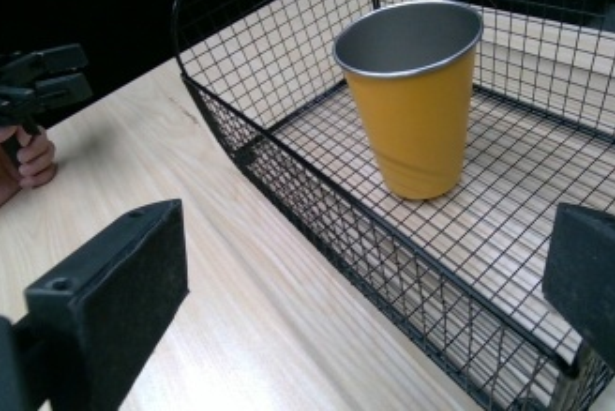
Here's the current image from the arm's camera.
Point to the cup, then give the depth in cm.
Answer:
<415, 102>, 22.2 cm
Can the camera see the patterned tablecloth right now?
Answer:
No.
